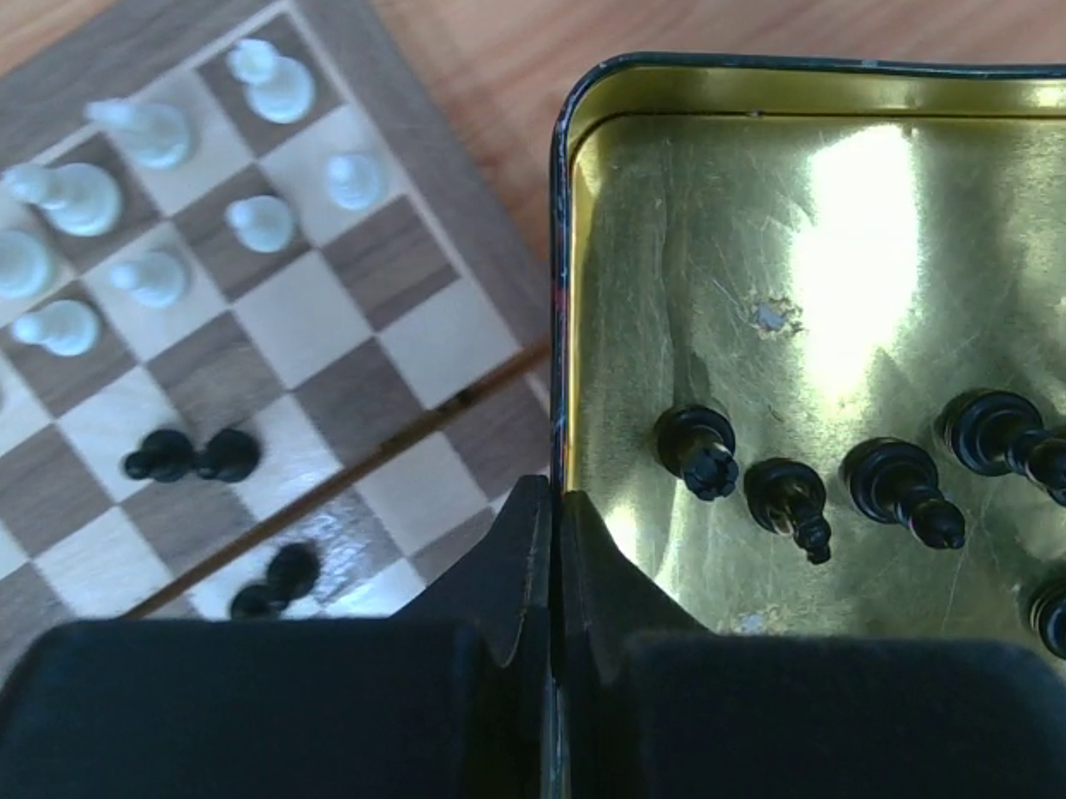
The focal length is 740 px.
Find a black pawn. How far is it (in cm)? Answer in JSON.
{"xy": [886, 470], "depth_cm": 16.5}
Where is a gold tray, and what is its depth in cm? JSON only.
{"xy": [866, 239], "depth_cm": 16.0}
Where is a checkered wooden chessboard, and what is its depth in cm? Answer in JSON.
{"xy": [326, 336], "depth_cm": 21.8}
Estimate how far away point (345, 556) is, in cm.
22.8
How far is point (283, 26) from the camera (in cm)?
20.8
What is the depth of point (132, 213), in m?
0.210
